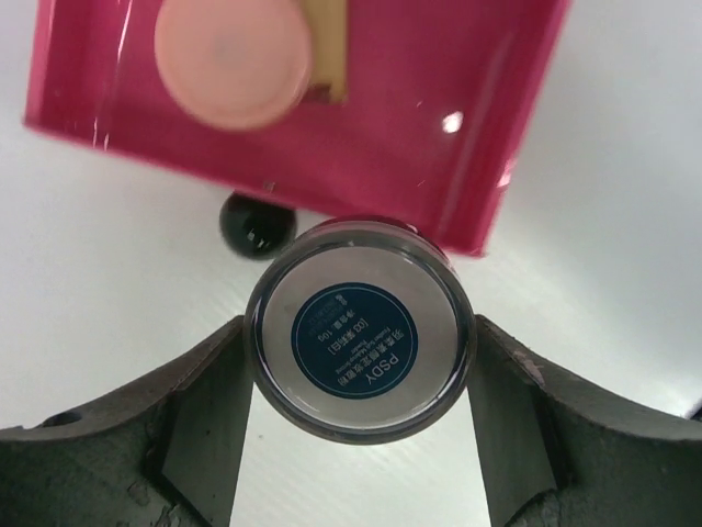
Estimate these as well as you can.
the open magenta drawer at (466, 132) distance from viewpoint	7.9 inches.
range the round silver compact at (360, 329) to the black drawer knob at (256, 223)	2.8 inches.
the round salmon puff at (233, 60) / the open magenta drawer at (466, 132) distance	3.8 inches.
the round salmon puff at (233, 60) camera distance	6.6 inches.
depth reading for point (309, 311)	5.0 inches.
